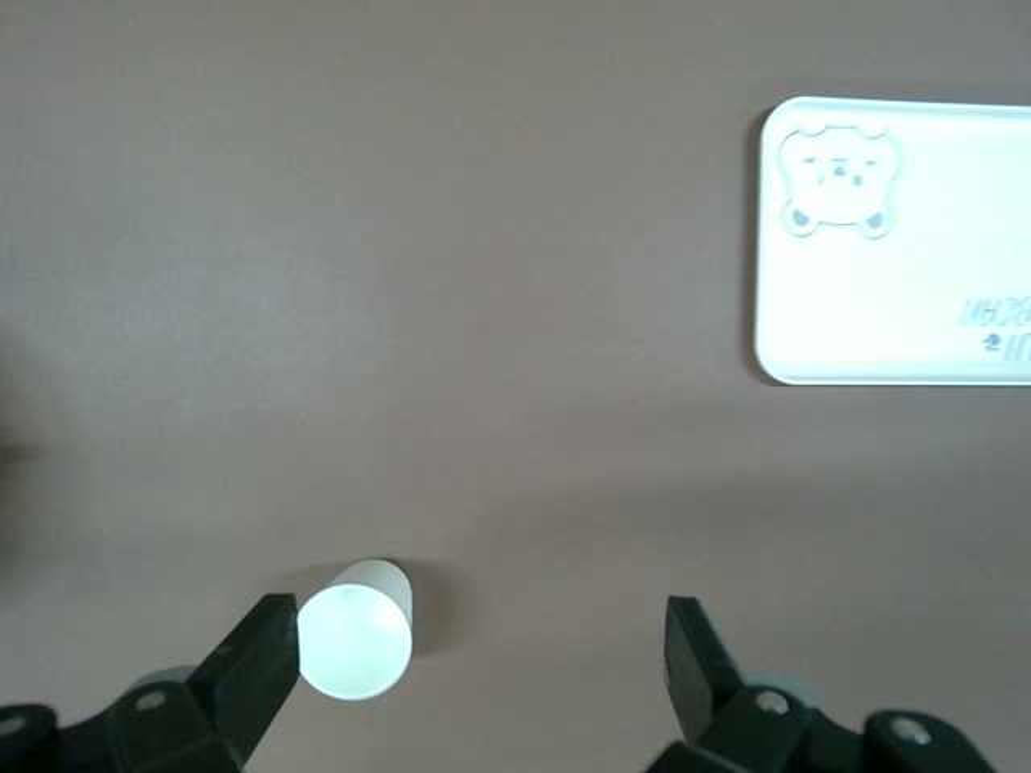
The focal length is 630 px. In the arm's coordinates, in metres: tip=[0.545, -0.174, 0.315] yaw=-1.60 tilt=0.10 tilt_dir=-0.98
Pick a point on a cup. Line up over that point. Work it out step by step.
Cup: pixel (356, 624)
Where the gripper would land: (474, 462)
Error right in the picture ≈ -0.078 m
Error up in the picture ≈ -0.089 m
Picture right, in the arm's axes = (cos(yaw), sin(yaw)) = (cos(-1.60), sin(-1.60)) = (-0.029, -1.000)
Picture up, in the arm's axes = (-sin(yaw), cos(yaw)) = (1.000, -0.029)
Move = error right · picture right + error up · picture up = -0.078 · (-0.029, -1.000) + (-0.089) · (1.000, -0.029) = (-0.087, 0.081) m
New position = tip + move = (0.545, -0.174) + (-0.087, 0.081) = (0.458, -0.093) m
Distance to move = √((-0.087)² + 0.081²) = 0.119 m
Lined up already (within 0.02 m)? 0.119 ≥ 0.02, so no
